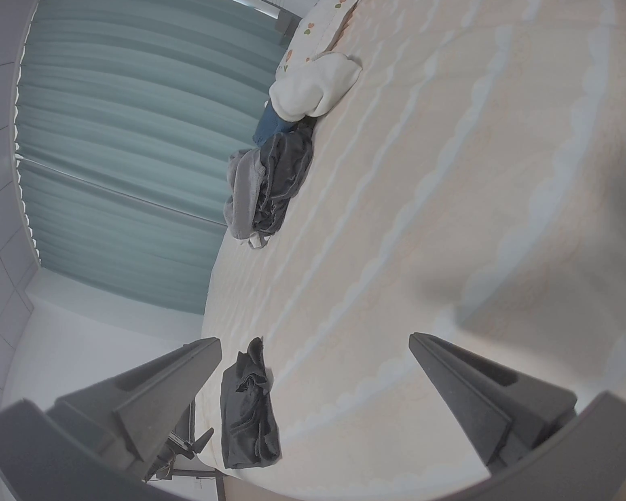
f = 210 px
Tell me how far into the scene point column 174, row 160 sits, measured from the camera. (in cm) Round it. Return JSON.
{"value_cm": 139}
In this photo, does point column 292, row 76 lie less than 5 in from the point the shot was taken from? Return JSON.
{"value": false}
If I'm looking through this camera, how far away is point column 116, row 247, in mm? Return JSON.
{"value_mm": 1703}
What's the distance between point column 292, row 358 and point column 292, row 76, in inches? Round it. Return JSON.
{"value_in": 17}
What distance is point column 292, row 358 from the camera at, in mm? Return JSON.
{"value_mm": 252}
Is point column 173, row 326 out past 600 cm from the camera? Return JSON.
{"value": false}
